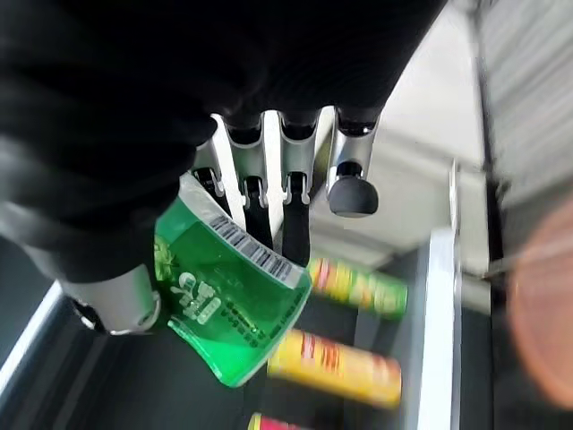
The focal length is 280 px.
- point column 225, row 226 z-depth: 114 mm
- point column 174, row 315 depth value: 118 mm
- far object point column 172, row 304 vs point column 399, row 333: point column 399, row 333
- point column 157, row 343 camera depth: 570 mm
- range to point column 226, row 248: 110 mm
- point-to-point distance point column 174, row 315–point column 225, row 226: 43 mm
